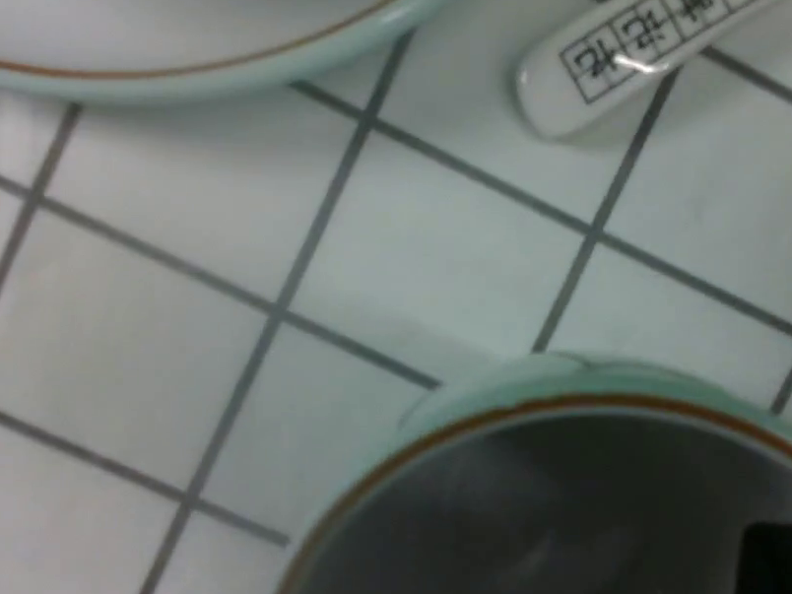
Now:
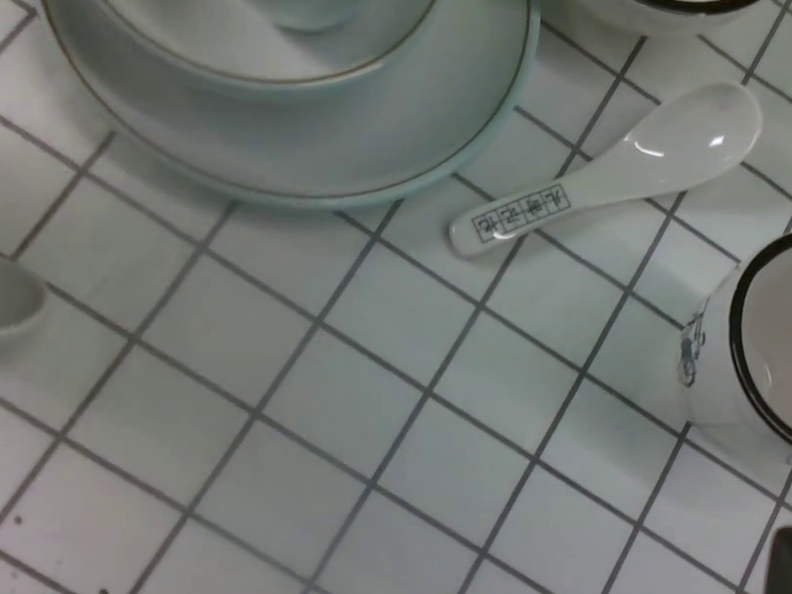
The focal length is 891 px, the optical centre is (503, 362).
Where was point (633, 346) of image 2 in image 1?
out of view
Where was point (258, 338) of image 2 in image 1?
[172, 360]
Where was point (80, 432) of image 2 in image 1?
out of view
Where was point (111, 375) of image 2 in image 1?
out of view
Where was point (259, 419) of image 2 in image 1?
[197, 513]
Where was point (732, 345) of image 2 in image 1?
out of view
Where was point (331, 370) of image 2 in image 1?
[317, 404]
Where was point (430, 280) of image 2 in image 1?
[489, 194]
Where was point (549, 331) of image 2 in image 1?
[739, 265]
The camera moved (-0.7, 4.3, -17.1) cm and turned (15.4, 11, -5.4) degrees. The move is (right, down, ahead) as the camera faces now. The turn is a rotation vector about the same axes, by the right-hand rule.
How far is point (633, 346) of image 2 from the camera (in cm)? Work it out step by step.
In image 1: out of view, so can't triangulate
Estimated depth ~ 35.5 cm
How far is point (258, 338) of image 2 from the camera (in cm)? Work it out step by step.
In image 1: (172, 360)
Lens distortion: small
With the camera's turn undone = (172, 360) rotated by (-15.4, -11, 5.4) degrees = (-67, 573)
Disparity in x = -67 - 258 = -325 px
Pixels from centre = -67 - 503 = -570 px
Depth = (focal length * move right - pixels from centre * move ahead) / disparity = (891 * (-0.7) - (-570) * (-17.1)) / (-325) = (-623.7 - 9747) / (-325) = -10370.7 / (-325) = 31.9 cm
